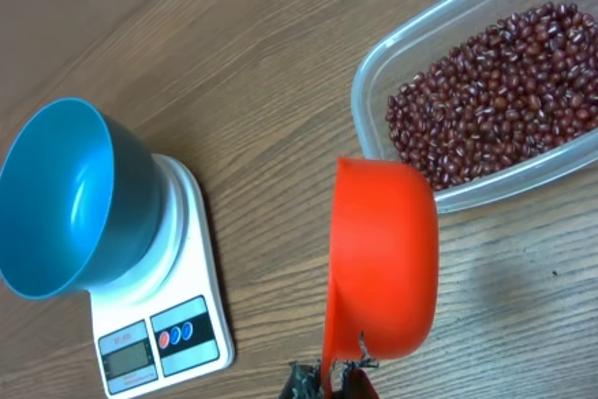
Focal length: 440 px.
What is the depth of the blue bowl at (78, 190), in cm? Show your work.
Real size ≈ 17.1 cm
Edge pixels: (15, 290), (126, 129)
Size in pixels = √((126 − 15)² + (290 − 129)²) = 196 px
Depth = focal length × real size / size in pixels = 440 × 17.1 / 196 = 38.4 cm
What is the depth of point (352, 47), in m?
0.371
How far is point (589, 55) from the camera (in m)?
0.246
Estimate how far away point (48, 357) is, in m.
0.491
